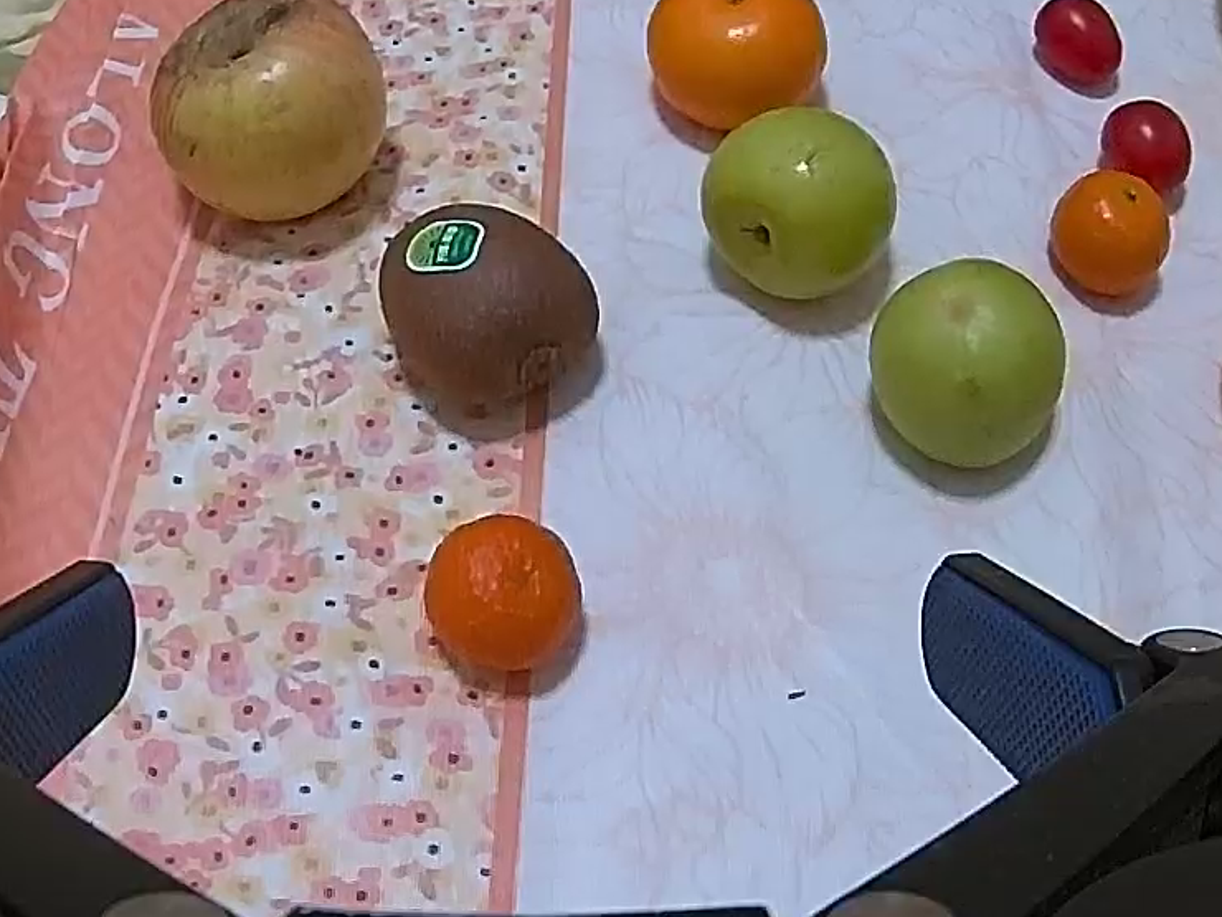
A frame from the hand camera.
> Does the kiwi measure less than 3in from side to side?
yep
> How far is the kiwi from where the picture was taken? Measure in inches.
12.3
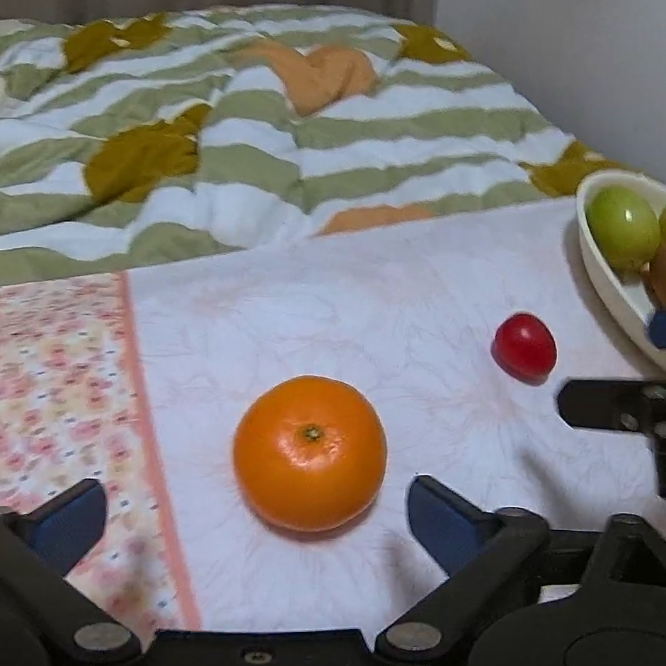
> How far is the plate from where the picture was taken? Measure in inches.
9.5
